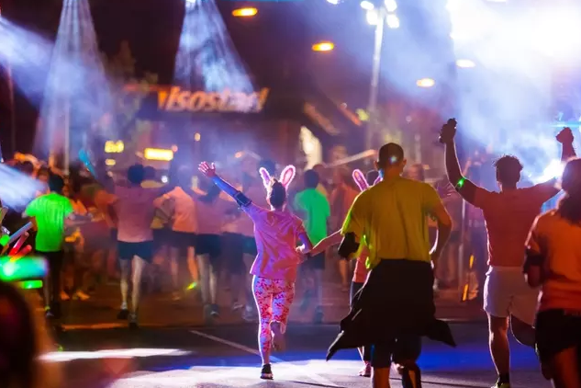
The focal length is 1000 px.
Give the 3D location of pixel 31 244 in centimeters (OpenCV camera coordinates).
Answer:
(-301, 58, 1154)

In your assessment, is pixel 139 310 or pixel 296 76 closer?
pixel 139 310

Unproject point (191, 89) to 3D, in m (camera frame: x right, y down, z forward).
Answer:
(-3.73, -3.92, 37.36)

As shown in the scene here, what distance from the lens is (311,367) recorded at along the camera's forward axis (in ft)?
32.0

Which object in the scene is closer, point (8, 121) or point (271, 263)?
point (271, 263)

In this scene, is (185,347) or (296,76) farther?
(296,76)

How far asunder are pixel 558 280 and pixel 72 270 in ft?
37.6

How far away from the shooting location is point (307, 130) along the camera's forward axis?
1681 inches

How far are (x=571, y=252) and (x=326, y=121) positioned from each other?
3685cm

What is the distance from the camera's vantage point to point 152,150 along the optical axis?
4171 cm

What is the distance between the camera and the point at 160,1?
30.9m

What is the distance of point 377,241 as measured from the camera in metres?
6.56

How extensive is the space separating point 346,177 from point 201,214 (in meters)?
4.11

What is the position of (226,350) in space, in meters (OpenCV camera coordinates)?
(-0.69, 1.69, 10.76)

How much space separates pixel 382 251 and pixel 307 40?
2956 cm

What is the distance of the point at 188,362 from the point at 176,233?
5412 mm

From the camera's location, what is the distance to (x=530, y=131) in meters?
21.6

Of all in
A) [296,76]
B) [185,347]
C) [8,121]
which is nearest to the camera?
[185,347]

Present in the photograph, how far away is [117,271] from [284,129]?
21534mm

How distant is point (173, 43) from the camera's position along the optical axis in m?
32.7

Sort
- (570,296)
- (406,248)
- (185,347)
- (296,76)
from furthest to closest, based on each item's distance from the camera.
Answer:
(296,76), (185,347), (406,248), (570,296)

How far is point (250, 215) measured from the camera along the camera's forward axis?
9.15 m

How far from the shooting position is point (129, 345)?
1101 centimetres
